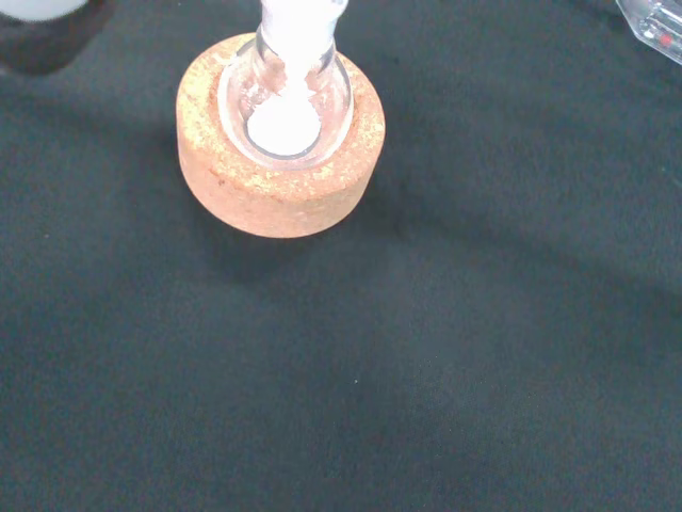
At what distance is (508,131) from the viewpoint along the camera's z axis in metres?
0.302

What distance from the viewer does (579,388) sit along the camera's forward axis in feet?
0.823

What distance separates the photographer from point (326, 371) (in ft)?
0.763

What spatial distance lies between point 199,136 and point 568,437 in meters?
0.173

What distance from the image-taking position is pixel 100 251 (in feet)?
0.770

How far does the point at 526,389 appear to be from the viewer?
246 mm

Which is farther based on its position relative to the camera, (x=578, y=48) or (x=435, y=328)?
(x=578, y=48)

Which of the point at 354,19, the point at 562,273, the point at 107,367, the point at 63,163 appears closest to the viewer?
the point at 107,367

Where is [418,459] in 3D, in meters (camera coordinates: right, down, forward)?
(0.026, 0.070, 0.225)

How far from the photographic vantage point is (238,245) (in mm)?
247

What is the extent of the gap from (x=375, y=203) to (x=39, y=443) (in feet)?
0.489

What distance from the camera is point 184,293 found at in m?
0.234

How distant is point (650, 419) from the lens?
25.1 cm

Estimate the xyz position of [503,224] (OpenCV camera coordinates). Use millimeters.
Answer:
(68, -14, 278)

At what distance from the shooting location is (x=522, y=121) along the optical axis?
30.7cm

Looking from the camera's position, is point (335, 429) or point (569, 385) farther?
point (569, 385)

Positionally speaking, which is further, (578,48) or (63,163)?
(578,48)

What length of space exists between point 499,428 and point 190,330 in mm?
116

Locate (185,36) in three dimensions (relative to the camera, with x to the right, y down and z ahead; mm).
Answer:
(-69, -96, 287)

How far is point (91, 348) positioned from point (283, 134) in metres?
0.100

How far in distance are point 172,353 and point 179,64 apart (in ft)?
0.422

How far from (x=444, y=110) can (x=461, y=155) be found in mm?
25

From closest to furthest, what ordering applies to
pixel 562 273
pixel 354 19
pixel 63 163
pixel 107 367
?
pixel 107 367, pixel 63 163, pixel 562 273, pixel 354 19
